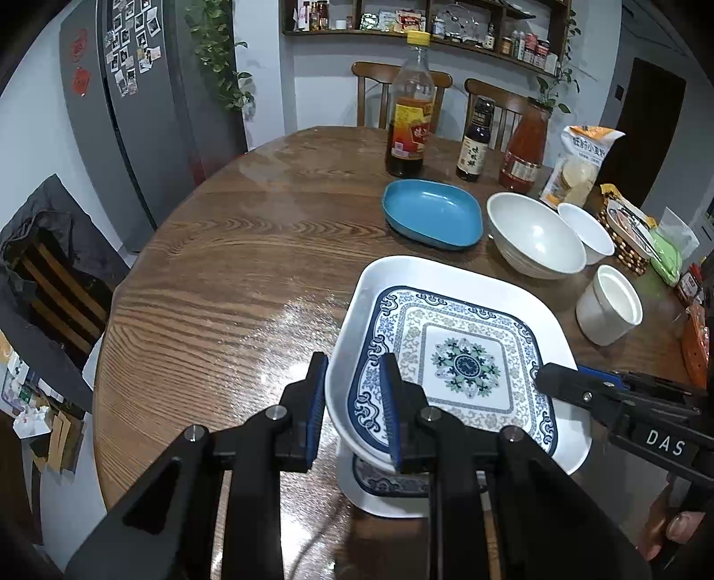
(1) Work out which of the point at x=201, y=216 and the point at x=349, y=498 is closer to the camera.
Solution: the point at x=349, y=498
(2) How long would a straight line from the point at x=358, y=526 to the point at x=201, y=216 be (m)?
Solution: 0.410 meters
(3) How much distance separates the camera from the point at x=192, y=371 (m)?
Solution: 0.203 meters
(4) Is the point at x=244, y=201 further back in the scene than the point at x=358, y=526? Answer yes or no.
Solution: yes
(5) Could you estimate how far the point at x=289, y=367 is from the camera (m)?
Solution: 0.214 meters
(6) So how far away from us is the point at x=270, y=200 in this picture (m)?
Solution: 0.363 meters
